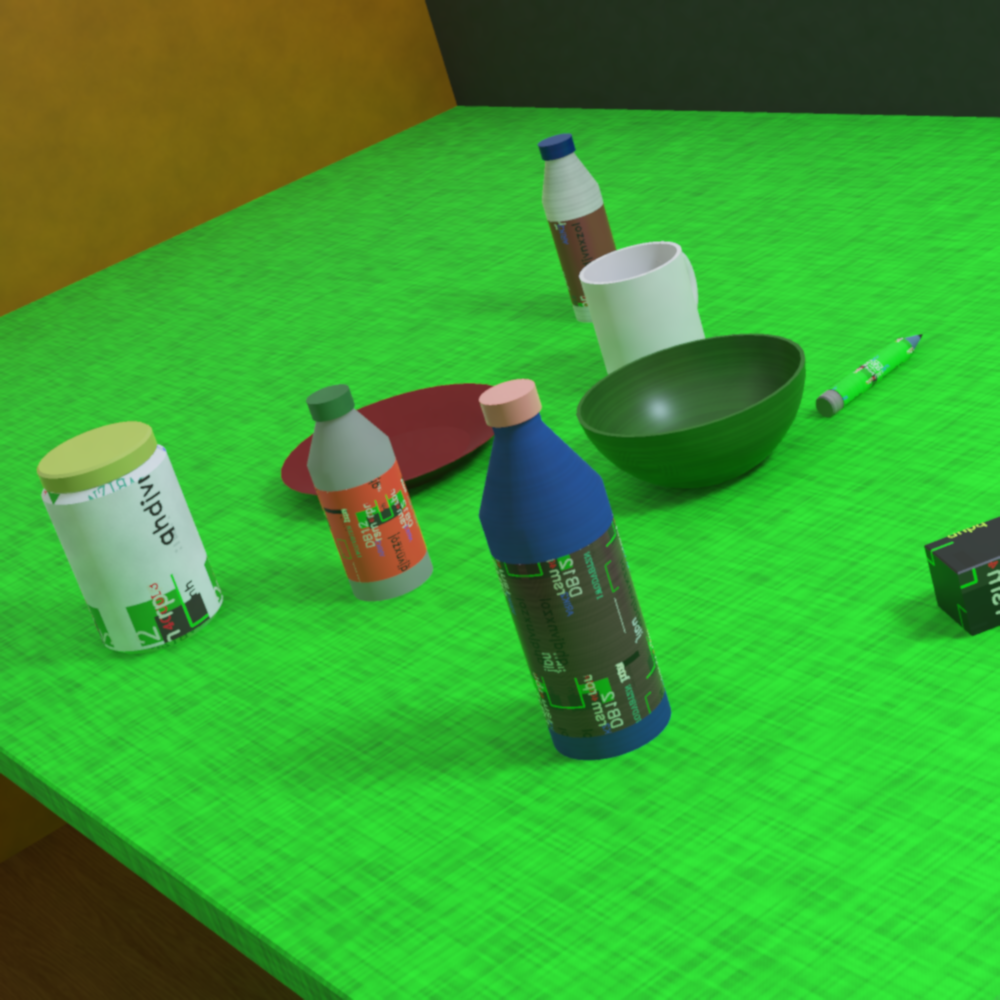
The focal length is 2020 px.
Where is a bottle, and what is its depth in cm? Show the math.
Location: (364, 499)
Opposite edges: (325, 387), (398, 595)
Apparent size = √((398 − 325)² + (595 − 387)²) = 220 px
Actual size ≈ 14.9 cm
Distance from the camera = focal length × actual size ÷ apparent size = 2020 × 14.9 ÷ 220 = 136.8 cm
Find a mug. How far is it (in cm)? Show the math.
Location: (641, 301)
Opposite edges: (592, 318), (696, 287)
Apparent size = √((696 − 592)² + (318 − 287)²) = 109 px
Actual size ≈ 8.3 cm
Distance from the camera = focal length × actual size ÷ apparent size = 2020 × 8.3 ÷ 109 = 153.8 cm
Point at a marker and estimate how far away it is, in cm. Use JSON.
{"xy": [866, 376], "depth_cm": 143.3}
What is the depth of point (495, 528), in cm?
105.2
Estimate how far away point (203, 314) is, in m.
2.136
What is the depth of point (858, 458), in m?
1.345
